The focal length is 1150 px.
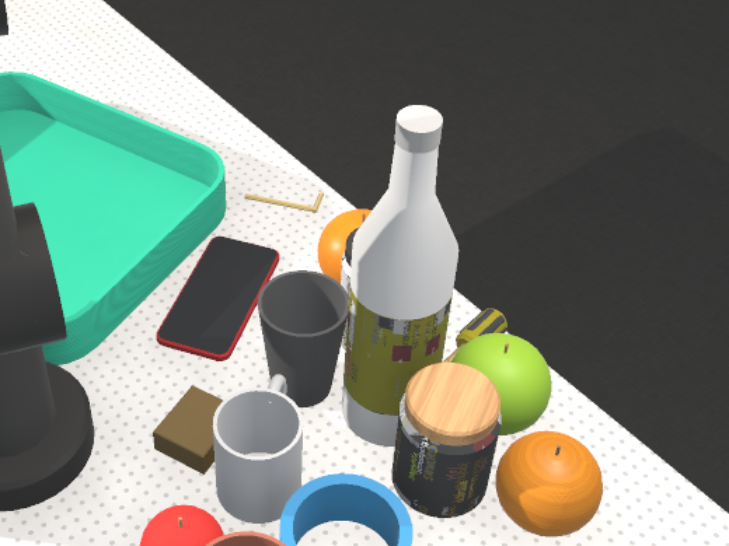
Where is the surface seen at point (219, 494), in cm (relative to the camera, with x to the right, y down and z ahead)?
(-11.1, 17.0, 87.7)

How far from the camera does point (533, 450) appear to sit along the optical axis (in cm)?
85.3

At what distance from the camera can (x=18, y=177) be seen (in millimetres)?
1139

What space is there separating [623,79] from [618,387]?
86.0cm

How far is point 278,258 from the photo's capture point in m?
1.071

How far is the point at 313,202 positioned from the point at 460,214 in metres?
1.018

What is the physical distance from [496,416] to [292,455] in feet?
0.490

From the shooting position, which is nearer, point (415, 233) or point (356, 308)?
point (415, 233)

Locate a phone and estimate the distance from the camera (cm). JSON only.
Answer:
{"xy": [217, 298], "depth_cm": 102.7}

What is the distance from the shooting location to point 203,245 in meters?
1.087

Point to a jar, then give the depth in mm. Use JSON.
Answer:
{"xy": [446, 440], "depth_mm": 819}

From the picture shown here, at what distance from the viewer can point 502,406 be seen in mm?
899

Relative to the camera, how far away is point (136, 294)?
1015 mm

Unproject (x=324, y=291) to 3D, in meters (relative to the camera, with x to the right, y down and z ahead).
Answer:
(-0.033, 0.015, 0.933)

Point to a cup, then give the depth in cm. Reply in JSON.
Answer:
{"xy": [303, 314], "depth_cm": 95.4}

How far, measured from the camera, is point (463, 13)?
2.626 meters

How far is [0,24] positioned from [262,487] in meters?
0.391

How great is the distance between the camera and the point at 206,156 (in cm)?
111.6
